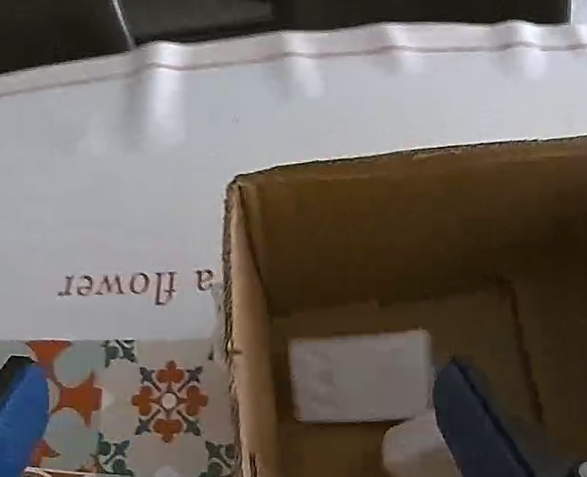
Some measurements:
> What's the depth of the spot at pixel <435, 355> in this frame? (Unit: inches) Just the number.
13.2
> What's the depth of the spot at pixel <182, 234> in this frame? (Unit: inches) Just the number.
15.9
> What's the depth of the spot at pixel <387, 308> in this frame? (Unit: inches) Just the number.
13.8
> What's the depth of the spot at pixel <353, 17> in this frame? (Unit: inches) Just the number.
25.8
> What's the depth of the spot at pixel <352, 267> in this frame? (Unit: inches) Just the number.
12.0
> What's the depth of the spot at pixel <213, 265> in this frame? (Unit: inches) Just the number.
15.3
